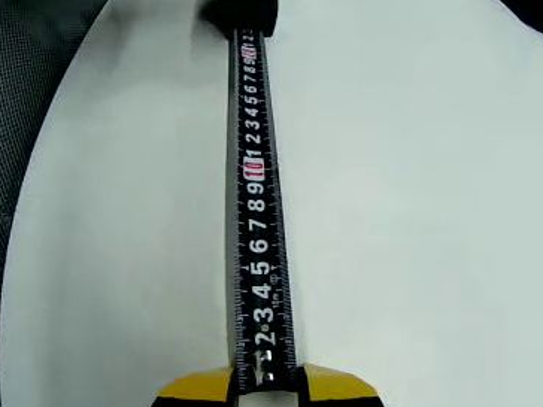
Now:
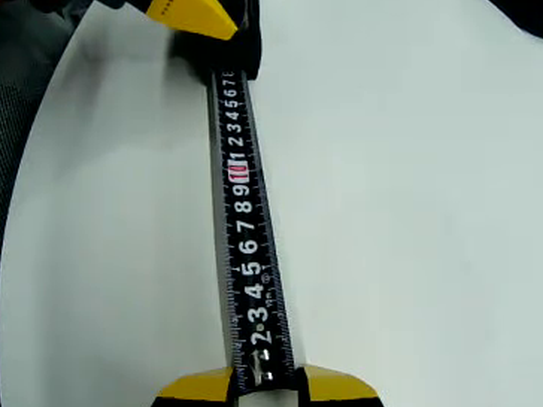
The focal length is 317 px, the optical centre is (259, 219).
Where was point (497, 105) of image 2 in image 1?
[493, 83]
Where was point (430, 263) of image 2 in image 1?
[418, 196]
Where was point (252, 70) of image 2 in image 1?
[269, 28]
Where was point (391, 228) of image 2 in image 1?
[382, 163]
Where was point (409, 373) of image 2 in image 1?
[396, 292]
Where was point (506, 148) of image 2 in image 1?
[499, 118]
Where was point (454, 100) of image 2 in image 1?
[451, 73]
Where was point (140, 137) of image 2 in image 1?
[167, 80]
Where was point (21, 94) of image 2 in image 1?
[59, 46]
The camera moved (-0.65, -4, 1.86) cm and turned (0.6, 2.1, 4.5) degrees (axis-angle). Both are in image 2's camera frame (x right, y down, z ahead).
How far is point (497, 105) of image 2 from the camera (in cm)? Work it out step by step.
In image 1: (493, 83)
Lens distortion: too large to triangulate
Estimated depth ≈ 19.5 cm
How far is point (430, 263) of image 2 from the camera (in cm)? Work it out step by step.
In image 1: (418, 196)
Lens distortion: too large to triangulate
Estimated depth ≈ 14.4 cm
